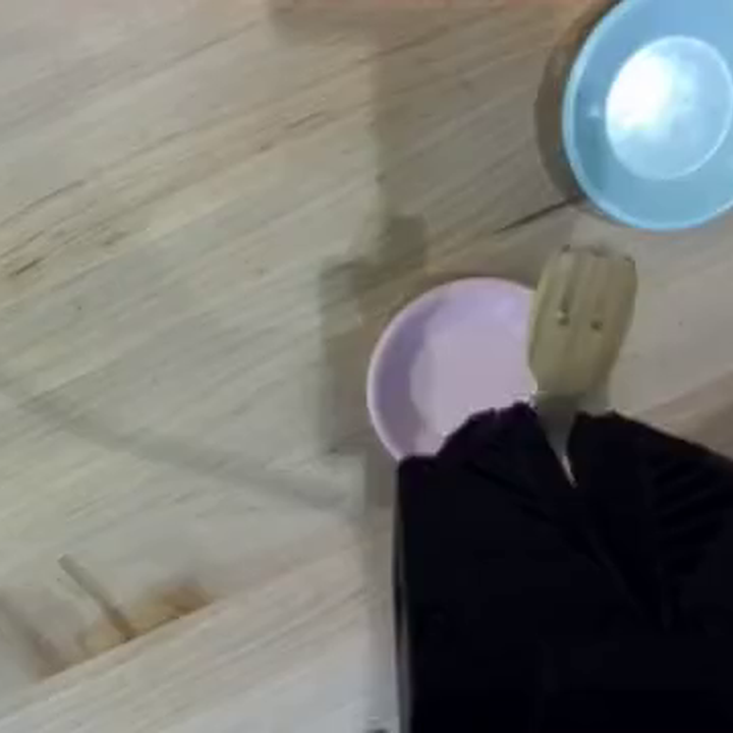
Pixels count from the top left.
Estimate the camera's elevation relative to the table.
The camera is at 25.5 centimeters.

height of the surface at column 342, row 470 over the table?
It's 0.0 centimeters up.

